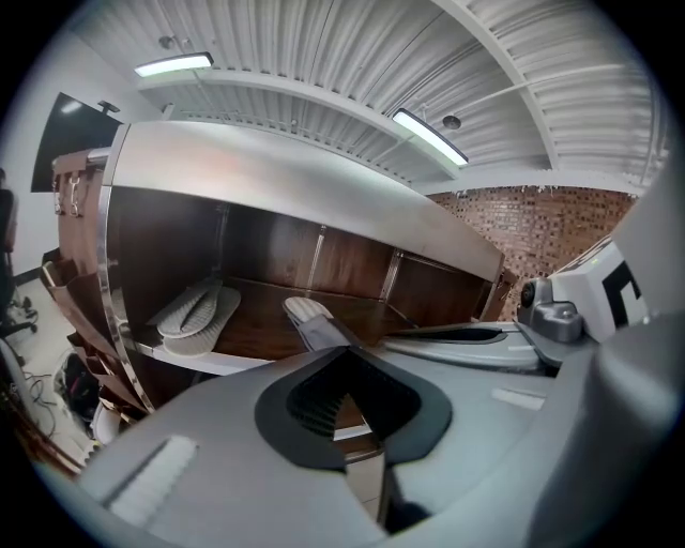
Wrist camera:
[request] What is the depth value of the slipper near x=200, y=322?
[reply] About 22.2 cm.
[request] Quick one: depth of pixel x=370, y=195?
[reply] About 16.9 cm.
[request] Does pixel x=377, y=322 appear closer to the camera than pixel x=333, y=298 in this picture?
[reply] Yep.
